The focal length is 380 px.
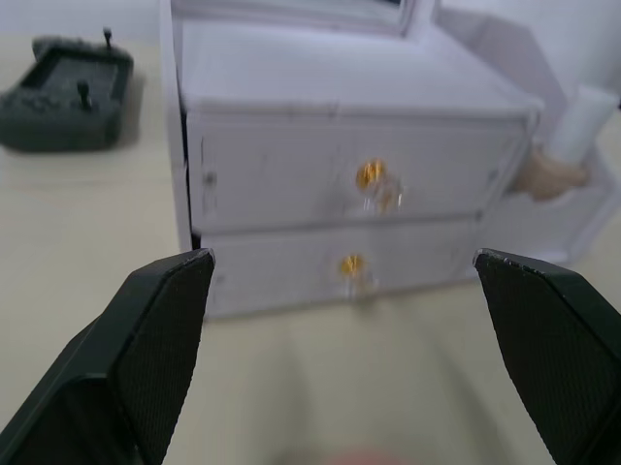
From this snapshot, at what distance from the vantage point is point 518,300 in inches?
3.21

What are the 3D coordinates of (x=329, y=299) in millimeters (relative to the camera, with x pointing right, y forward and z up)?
(11, 212, -39)

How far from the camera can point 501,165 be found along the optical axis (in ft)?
0.623

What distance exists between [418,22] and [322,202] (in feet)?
0.588

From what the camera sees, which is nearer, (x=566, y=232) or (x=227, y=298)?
(x=227, y=298)

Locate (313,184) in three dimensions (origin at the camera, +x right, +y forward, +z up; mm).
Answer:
(2, 163, 19)

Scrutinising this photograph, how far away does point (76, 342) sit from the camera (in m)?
0.059

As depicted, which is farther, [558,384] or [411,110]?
[411,110]

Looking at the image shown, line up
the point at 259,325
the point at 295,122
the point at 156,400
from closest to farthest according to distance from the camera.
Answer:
the point at 156,400, the point at 295,122, the point at 259,325

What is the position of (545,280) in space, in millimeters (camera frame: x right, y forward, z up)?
(46, 74, -10)

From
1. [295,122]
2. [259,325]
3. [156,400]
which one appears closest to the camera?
[156,400]

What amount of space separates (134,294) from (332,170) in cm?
10.8

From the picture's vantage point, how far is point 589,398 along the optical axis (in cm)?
6.1

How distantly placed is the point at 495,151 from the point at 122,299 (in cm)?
17.6

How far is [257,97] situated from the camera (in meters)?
0.138

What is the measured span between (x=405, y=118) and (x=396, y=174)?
1.06 inches

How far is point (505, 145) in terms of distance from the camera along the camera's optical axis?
0.183 m

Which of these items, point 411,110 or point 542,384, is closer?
point 542,384

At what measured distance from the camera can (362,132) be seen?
0.153 metres

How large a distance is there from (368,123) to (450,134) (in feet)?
0.137

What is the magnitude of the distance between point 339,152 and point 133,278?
0.104m

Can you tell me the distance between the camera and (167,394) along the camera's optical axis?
0.225 ft

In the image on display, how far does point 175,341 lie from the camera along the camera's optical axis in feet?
0.238
